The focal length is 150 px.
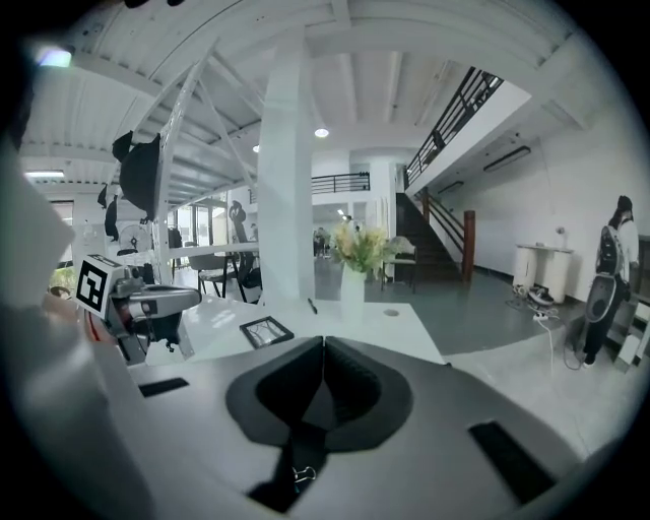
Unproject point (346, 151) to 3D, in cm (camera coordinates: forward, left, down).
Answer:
(519.5, -74.6, -430.0)

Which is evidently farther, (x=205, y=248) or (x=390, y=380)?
(x=205, y=248)

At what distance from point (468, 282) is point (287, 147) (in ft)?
10.907

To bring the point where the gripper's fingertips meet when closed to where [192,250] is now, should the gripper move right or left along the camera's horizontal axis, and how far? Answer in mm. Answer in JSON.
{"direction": "left", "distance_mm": 463}

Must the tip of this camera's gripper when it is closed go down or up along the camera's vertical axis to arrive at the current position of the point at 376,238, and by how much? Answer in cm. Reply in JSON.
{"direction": "up", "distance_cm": 11.2}

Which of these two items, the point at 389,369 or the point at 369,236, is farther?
the point at 369,236

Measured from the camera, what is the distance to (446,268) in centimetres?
266.6

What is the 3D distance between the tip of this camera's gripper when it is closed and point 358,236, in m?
0.316

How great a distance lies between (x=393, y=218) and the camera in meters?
2.357

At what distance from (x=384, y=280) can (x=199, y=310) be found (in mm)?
2435

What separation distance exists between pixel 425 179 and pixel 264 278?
15.862ft

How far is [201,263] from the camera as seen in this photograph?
1.127 m

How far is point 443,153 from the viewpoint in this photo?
97.07 inches

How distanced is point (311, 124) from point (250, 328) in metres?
1.128

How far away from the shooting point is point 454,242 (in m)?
2.608

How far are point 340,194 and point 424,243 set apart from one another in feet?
11.058

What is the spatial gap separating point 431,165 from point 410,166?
1910 millimetres

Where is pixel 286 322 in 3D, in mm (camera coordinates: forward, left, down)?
(495, 139, 206)

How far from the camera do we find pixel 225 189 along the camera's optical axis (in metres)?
0.886

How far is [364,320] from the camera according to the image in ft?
1.644

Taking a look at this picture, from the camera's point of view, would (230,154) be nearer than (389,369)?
No

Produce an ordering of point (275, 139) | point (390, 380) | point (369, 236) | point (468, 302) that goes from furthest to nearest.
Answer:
1. point (468, 302)
2. point (275, 139)
3. point (369, 236)
4. point (390, 380)

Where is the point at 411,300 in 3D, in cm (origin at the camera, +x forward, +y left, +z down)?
(182.3, -109.6, 49.4)

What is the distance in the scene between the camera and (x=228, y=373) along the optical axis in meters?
0.051

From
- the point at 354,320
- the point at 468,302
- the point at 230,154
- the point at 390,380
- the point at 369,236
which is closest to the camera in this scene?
the point at 390,380

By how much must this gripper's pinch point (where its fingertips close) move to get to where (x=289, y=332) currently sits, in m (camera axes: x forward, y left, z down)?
(0.307, 0.102, 0.151)

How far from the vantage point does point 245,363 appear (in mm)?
60
